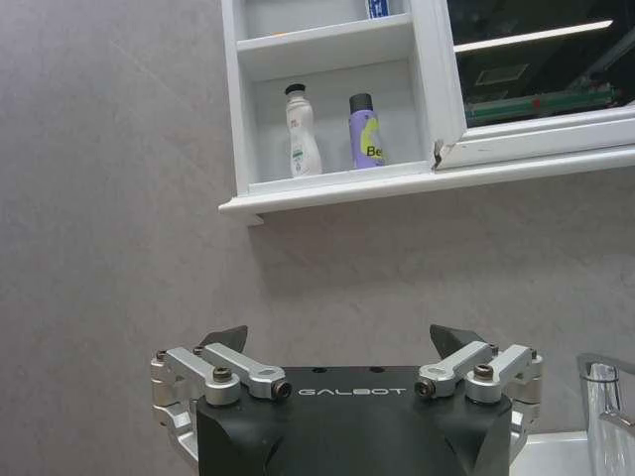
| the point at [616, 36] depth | 53.5 cm |
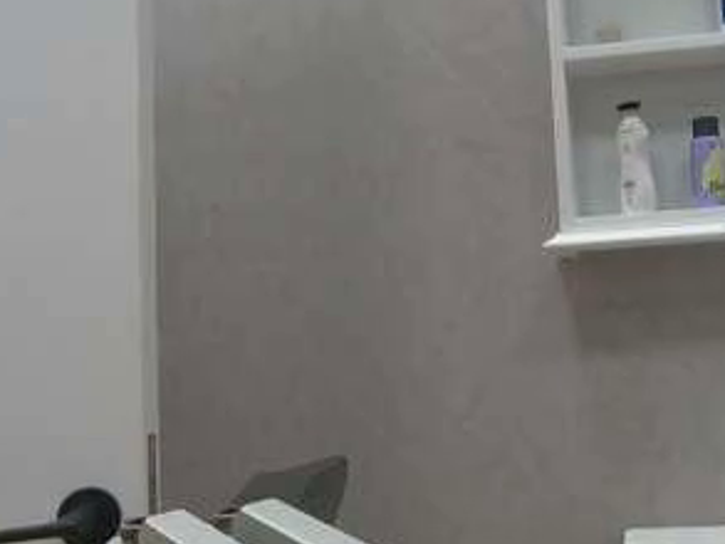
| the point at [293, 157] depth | 138.9 cm |
